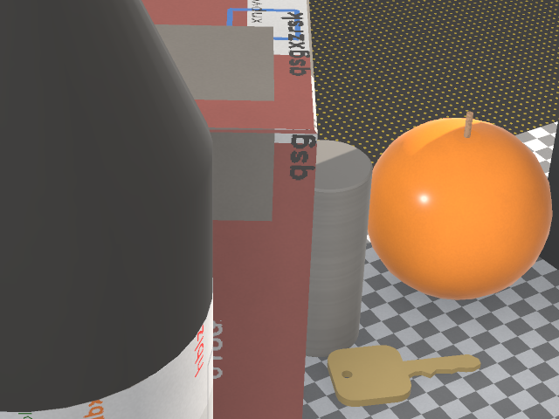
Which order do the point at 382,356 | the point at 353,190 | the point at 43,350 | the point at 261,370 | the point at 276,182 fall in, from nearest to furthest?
the point at 43,350 < the point at 276,182 < the point at 261,370 < the point at 353,190 < the point at 382,356

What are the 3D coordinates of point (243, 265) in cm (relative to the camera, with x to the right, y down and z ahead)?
(-1.0, 1.5, 35.1)

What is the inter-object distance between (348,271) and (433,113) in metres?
1.354

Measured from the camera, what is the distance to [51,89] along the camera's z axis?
0.754 feet

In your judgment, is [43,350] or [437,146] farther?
[437,146]

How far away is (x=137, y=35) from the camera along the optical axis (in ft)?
0.797

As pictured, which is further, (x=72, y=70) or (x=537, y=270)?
(x=537, y=270)

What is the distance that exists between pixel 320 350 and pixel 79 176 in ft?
0.874

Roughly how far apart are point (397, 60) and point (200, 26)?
1.573 meters

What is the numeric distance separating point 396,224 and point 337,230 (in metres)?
0.040

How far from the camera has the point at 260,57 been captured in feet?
1.166

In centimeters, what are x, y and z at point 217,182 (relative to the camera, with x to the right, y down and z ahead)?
(-1.6, -0.7, 33.5)

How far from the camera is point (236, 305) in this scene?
0.359 meters

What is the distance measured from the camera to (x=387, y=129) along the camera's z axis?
176.8 cm

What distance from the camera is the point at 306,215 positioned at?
1.119 ft

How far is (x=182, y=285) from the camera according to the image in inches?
10.28

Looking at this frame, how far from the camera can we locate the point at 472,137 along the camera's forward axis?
49.5 cm
